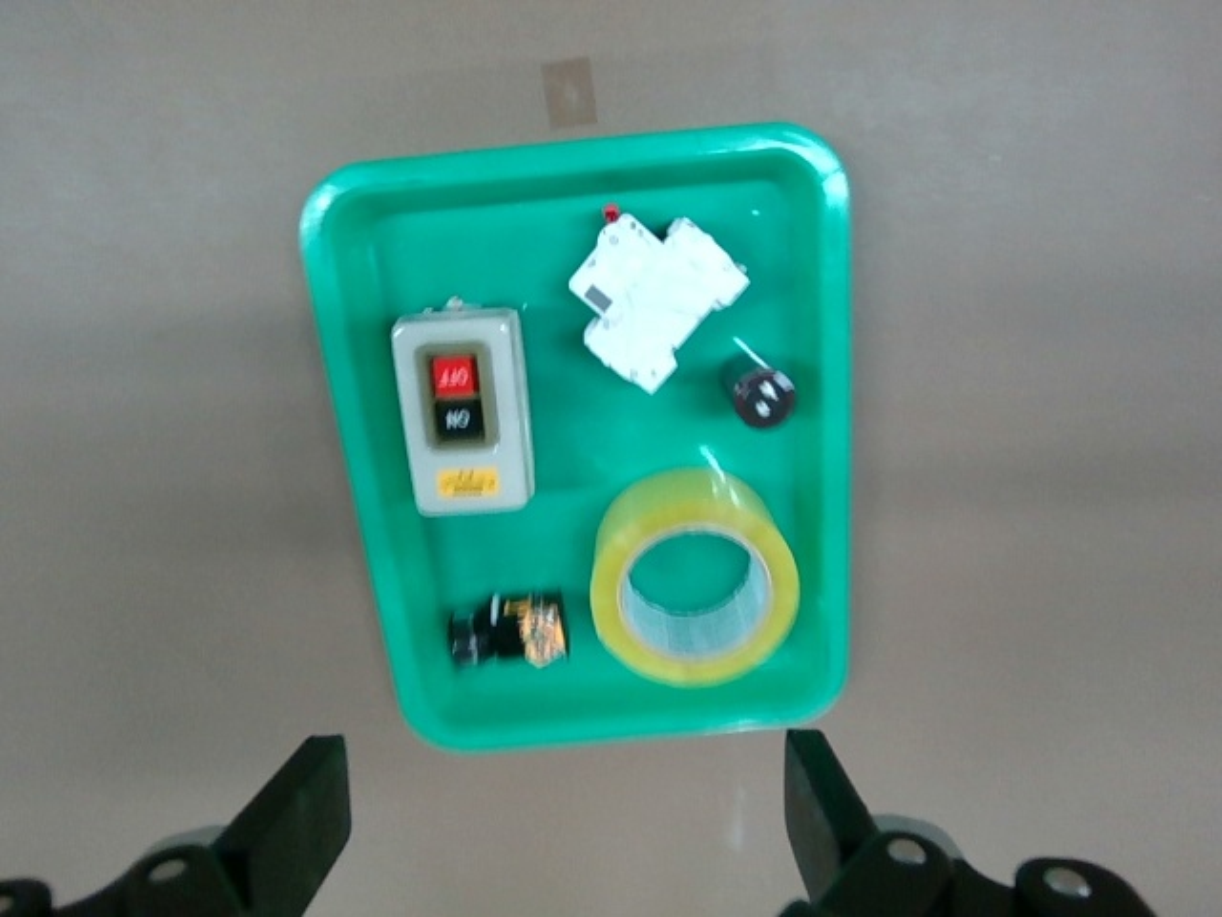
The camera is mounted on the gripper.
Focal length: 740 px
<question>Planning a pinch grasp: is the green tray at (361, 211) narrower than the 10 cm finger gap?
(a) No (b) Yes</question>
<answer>a</answer>
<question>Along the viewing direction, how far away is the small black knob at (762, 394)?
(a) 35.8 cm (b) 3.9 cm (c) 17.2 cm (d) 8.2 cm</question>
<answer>a</answer>
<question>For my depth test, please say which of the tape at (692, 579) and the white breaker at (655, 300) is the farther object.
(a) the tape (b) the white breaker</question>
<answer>a</answer>
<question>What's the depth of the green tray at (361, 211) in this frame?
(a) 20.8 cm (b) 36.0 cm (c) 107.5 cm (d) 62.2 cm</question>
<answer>b</answer>
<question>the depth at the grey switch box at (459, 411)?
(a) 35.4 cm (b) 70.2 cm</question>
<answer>a</answer>
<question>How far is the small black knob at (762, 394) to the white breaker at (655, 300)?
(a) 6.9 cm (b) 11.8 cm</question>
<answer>a</answer>
